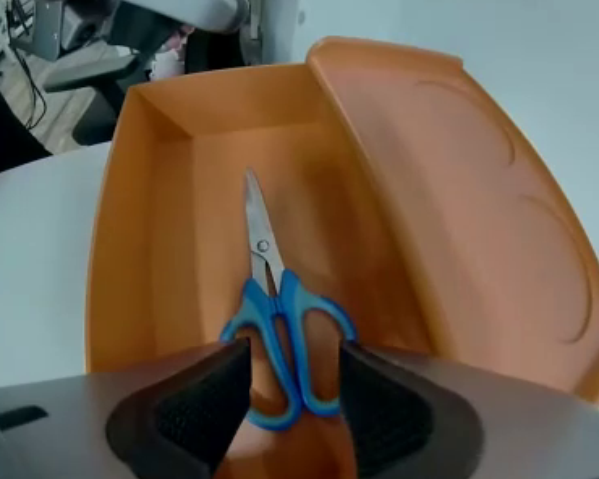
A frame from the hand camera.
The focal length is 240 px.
Query: Looking at this photo, what's the depth of the open orange box at (144, 238) in m? Digits only.
Result: 0.141
Query: Looking at this photo, what's the depth of the spot at (206, 245) in m? Digits only.
Result: 0.152
Query: Looking at this photo, what's the depth of the spot at (441, 214) in m? Digits only.
Result: 0.115
